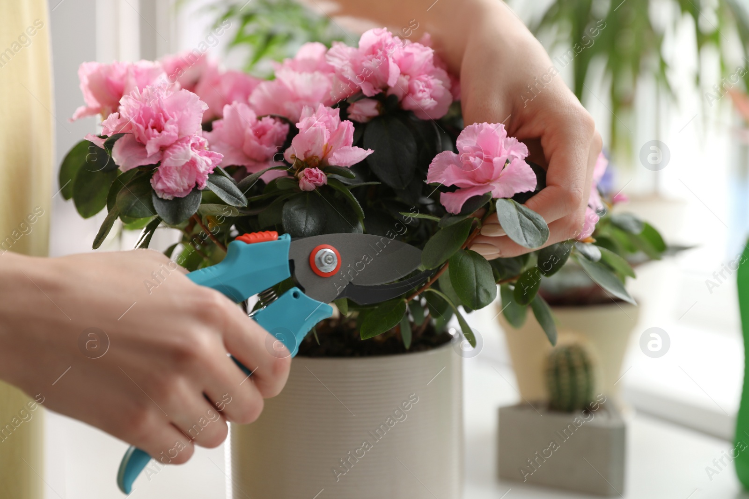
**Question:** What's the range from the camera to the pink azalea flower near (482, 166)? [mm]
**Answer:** 470

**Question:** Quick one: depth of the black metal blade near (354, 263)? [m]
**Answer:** 0.481

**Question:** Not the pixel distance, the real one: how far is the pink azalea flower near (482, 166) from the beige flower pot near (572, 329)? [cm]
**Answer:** 41.4

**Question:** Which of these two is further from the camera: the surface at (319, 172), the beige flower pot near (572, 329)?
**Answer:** beige flower pot near (572, 329)

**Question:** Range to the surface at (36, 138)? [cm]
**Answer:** 58.4

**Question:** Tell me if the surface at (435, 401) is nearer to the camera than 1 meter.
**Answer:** Yes.

